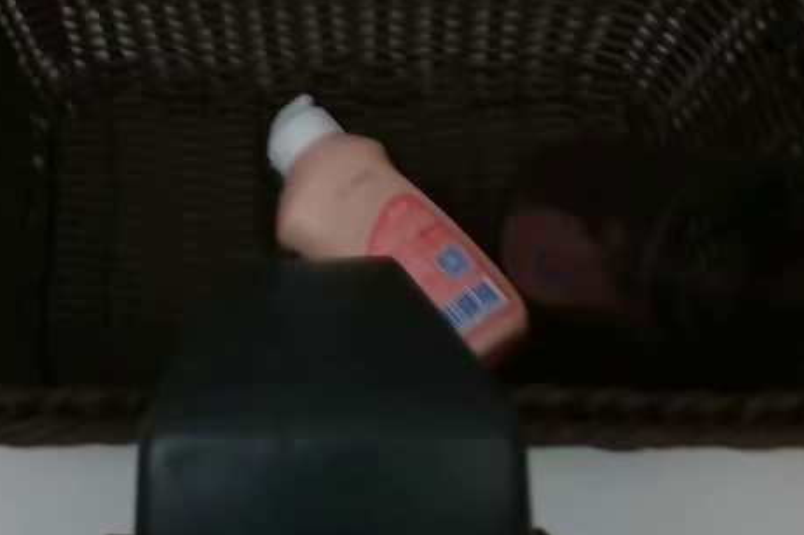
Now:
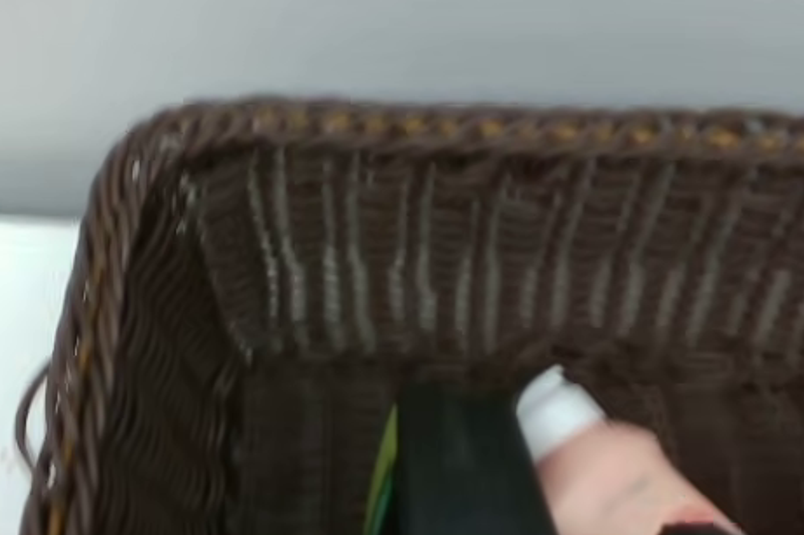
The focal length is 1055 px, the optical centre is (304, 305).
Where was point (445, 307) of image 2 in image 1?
[219, 37]
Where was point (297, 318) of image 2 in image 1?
[98, 54]
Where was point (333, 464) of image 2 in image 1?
[129, 170]
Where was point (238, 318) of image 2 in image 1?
[43, 53]
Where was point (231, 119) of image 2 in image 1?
out of view
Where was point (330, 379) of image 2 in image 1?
[130, 105]
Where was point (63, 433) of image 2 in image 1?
out of view
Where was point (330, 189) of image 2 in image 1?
out of view
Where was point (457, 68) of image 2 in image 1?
out of view
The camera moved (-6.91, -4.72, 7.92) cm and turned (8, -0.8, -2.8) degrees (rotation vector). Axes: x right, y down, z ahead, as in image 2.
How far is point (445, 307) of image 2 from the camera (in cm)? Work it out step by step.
Match in image 1: (219, 37)
Lens distortion: small
Without the rotation = (219, 37) rotated by (-8, 0.8, 2.8) degrees = (245, 186)
Shift in x = 245 − 445 = -200 px
Pixels from centre = 245 − 304 = -59 px
Depth = (focal length × move right − pixels from centre × move ahead) ÷ shift = (1055 × (-6.91) − (-59) × 7.92) ÷ (-200) = (-7290.05 − (-467.28)) ÷ (-200) = -6822.77 ÷ (-200) = 34.1 cm
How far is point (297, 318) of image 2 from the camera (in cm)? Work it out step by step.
Match in image 1: (98, 54)
Lens distortion: small
Without the rotation = (98, 54) rotated by (-8, 0.8, 2.8) degrees = (127, 197)
Shift in x = 127 − 297 = -170 px
Pixels from centre = 127 − 304 = -177 px
Depth = (focal length × move right − pixels from centre × move ahead) ÷ shift = (1055 × (-6.91) − (-177) × 7.92) ÷ (-170) = (-7290.05 − (-1401.84)) ÷ (-170) = -5888.21 ÷ (-170) = 34.6 cm
